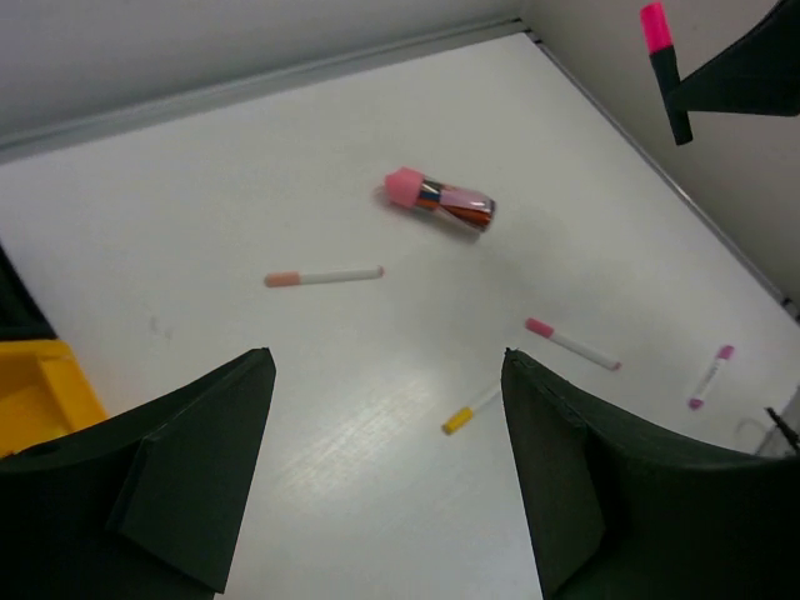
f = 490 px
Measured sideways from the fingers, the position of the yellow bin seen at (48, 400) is 27.6 cm to the left.
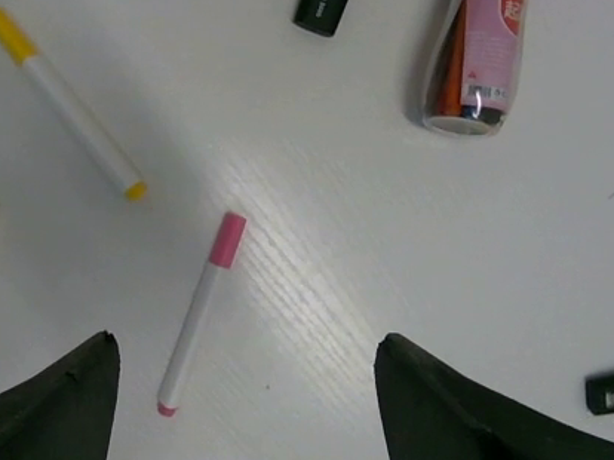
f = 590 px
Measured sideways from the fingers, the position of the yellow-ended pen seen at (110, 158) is 7.6 cm to the left.
